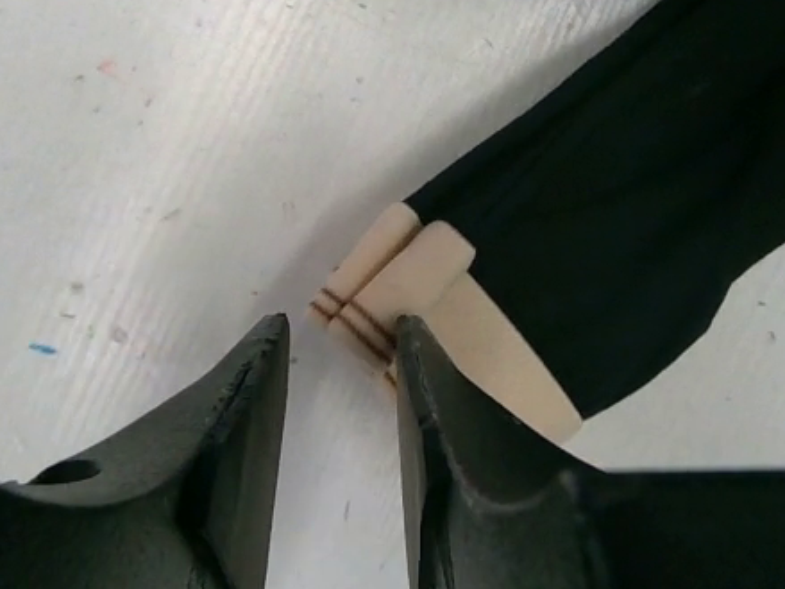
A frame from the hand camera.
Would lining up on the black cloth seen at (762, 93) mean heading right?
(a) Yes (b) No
a

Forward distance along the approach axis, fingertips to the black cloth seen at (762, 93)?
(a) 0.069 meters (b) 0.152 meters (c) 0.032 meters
a

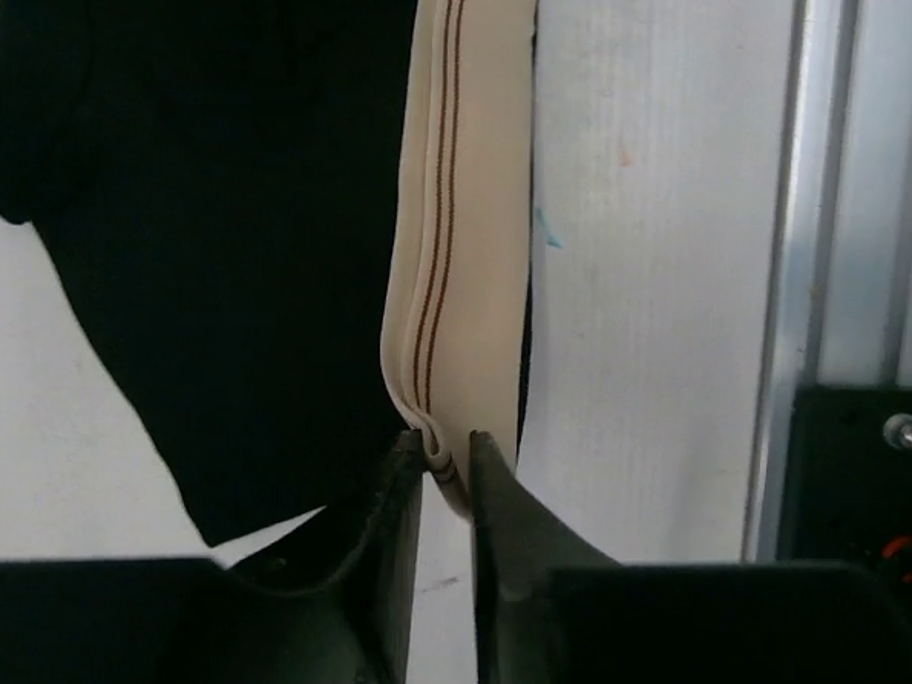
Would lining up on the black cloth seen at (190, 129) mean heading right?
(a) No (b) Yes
a

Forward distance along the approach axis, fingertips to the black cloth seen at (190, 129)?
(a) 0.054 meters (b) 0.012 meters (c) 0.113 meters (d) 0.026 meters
c

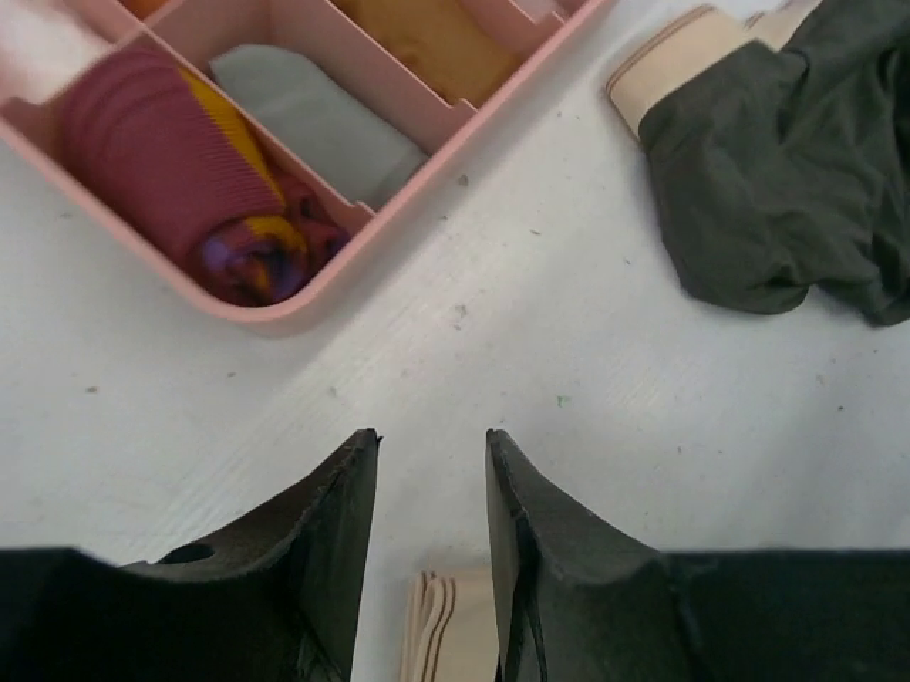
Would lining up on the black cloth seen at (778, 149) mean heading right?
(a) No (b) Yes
b

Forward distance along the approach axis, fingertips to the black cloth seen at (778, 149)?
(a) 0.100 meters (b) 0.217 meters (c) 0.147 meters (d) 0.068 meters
b

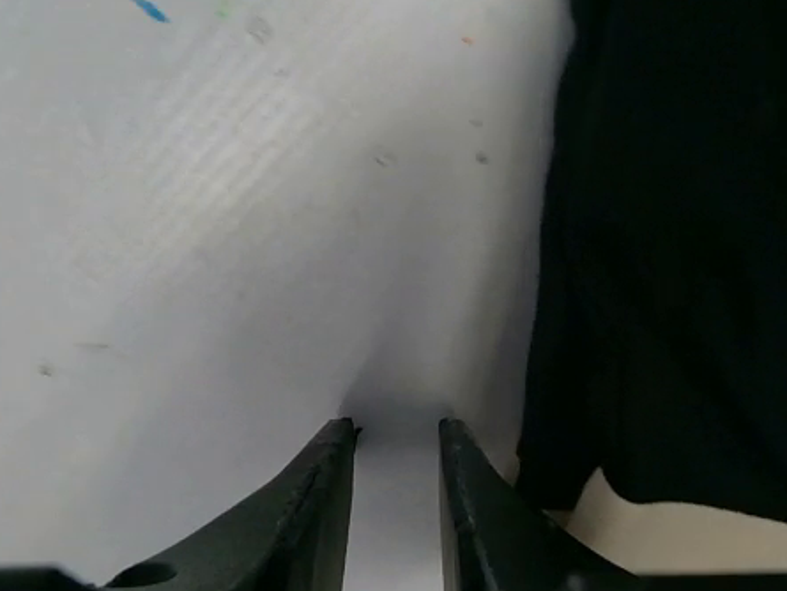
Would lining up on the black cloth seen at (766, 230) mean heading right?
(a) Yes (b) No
a

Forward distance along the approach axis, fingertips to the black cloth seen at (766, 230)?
0.017 meters

